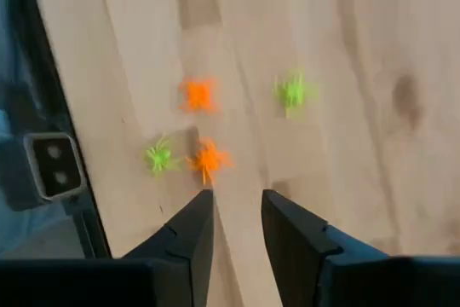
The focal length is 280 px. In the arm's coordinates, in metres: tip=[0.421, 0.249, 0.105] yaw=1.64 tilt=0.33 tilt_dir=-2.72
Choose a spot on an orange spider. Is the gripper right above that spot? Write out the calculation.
Orange spider: at (209, 159)
Where the gripper would land: (244, 170)
Error right in the image ≈ -0.028 m
Error up in the image ≈ 0.008 m
Image right, in the arm's axes = (cos(yaw), sin(yaw)) = (cos(1.64), sin(1.64)) = (-0.069, 0.998)
Image up, in the arm's axes = (-sin(yaw), cos(yaw)) = (-0.998, -0.069)
Move = error right · image right + error up · image up = -0.028 · (-0.069, 0.998) + 0.008 · (-0.998, -0.069) = (-0.006, -0.028) m
Target = tip + move = (0.421, 0.249) + (-0.006, -0.028) = (0.415, 0.221) m
Distance to move = √((-0.006)² + (-0.028)²) = 0.029 m
Lined up (within 0.02 m)? 0.029 ≥ 0.02, so no
